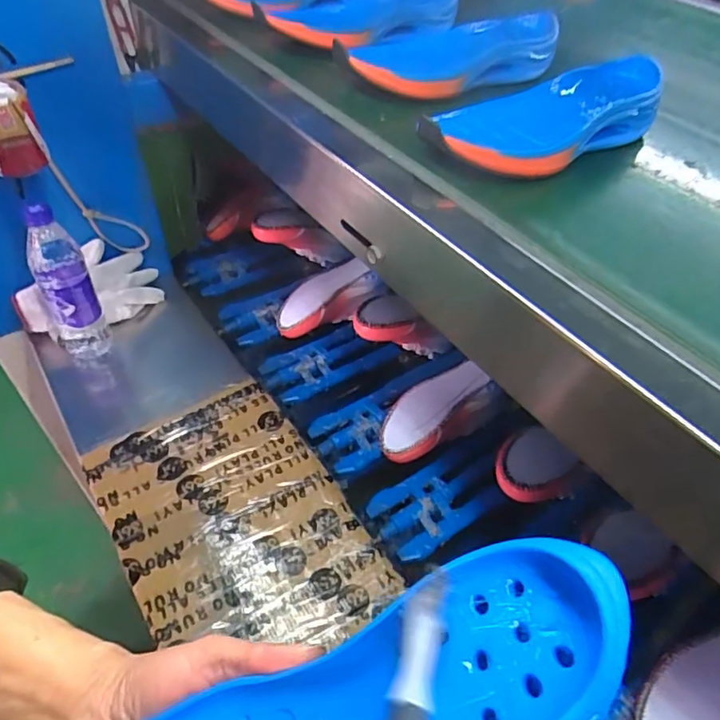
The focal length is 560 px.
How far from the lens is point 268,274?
3.285 ft

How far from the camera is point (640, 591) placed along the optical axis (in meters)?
0.54

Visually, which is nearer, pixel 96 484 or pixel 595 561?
pixel 595 561

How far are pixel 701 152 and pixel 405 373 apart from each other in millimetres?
463

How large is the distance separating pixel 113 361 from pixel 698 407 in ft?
2.42

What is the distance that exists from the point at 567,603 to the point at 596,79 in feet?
1.55

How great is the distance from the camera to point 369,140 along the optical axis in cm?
47.6

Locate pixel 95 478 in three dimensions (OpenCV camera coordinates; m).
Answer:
(-0.319, 0.143, 0.677)

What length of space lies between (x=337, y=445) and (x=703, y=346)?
0.50 metres

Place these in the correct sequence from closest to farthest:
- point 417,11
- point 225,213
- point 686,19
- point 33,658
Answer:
point 33,658 → point 417,11 → point 686,19 → point 225,213

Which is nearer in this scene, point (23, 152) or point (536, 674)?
point (536, 674)

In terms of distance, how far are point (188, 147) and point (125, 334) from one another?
0.32 m

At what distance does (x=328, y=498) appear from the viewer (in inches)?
26.20

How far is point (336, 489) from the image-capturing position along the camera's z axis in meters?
0.68

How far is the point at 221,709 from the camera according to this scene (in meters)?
0.25

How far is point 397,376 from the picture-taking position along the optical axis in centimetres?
83.3

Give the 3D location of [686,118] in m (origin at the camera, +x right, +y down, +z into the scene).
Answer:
(0.304, -0.225, 0.524)

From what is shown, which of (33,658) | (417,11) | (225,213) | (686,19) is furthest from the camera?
(225,213)

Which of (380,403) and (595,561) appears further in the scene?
(380,403)

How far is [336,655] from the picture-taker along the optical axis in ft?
0.79

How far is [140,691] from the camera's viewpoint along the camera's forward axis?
0.859 feet

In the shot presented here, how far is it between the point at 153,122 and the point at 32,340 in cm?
36.3

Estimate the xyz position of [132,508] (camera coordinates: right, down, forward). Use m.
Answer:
(-0.262, 0.171, 0.648)
